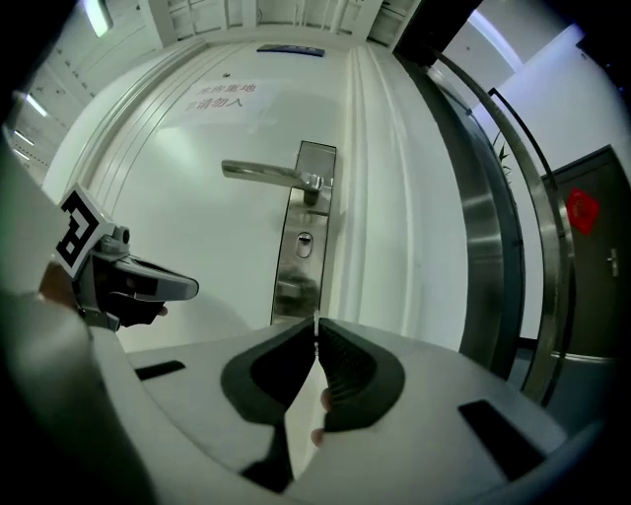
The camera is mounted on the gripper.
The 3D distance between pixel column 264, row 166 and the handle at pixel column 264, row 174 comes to 0.010 meters.
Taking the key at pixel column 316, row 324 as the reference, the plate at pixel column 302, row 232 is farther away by 0.116 meters.
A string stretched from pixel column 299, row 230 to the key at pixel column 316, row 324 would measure 0.145 meters.
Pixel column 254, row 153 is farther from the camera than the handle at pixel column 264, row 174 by 0.072 meters.
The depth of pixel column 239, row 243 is 0.214 meters.
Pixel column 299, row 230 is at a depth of 0.217 meters.
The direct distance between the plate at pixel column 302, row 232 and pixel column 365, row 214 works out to 0.096 meters.
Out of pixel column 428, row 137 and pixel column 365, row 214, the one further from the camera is pixel column 428, row 137.
